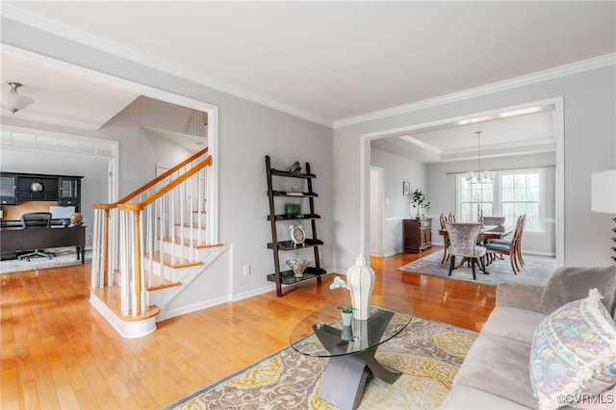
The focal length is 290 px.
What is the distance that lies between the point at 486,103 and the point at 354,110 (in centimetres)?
169

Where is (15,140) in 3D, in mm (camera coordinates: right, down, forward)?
(-5807, -1272, 5699)

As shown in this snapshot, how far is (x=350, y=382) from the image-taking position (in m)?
1.63

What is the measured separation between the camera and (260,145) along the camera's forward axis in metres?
3.81

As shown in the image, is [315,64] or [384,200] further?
[384,200]

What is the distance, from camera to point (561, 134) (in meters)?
3.01

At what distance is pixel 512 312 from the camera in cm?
191

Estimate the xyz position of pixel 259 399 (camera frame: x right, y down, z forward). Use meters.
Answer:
(-0.29, 1.16, 1.70)

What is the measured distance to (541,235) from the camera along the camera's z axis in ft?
22.0

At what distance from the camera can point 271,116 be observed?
3955 mm

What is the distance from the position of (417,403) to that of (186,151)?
6.38m

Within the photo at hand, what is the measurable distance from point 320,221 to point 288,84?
7.21 ft

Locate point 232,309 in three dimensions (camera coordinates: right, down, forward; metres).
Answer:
(-0.84, 1.16, 3.19)

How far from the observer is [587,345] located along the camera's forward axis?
3.33 feet

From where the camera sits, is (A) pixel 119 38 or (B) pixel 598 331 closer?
(B) pixel 598 331

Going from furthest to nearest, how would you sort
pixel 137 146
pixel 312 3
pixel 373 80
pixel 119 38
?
pixel 137 146, pixel 373 80, pixel 119 38, pixel 312 3

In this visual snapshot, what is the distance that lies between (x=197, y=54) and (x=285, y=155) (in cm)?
175

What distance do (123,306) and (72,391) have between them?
0.89 meters

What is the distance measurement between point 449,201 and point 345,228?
4.65m

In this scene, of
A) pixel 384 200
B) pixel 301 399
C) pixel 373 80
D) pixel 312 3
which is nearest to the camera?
pixel 301 399

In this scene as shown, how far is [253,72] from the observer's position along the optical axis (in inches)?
123

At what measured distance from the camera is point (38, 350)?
2.26m

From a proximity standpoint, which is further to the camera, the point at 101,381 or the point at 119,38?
the point at 119,38
